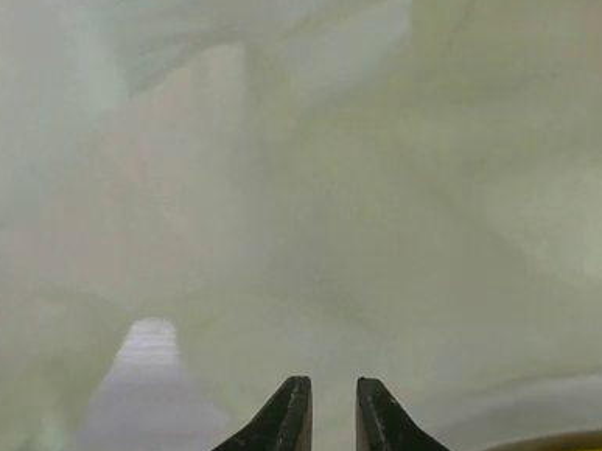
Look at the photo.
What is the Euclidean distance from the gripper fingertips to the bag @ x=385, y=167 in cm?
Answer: approx. 17.4 centimetres
